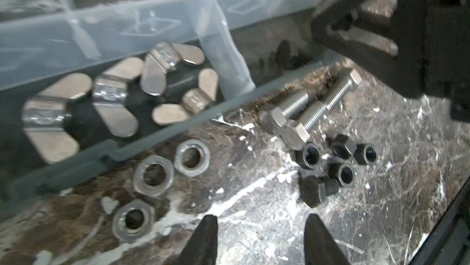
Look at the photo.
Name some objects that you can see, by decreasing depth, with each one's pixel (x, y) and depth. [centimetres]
1. black hex nut: [365, 154]; 21.8 cm
2. black hex nut: [344, 172]; 21.0 cm
3. black hex nut: [307, 158]; 20.2 cm
4. black hex nut: [342, 146]; 20.2 cm
5. silver bolt: [295, 136]; 18.1 cm
6. black bolt: [314, 190]; 17.9 cm
7. silver bolt: [272, 118]; 17.5 cm

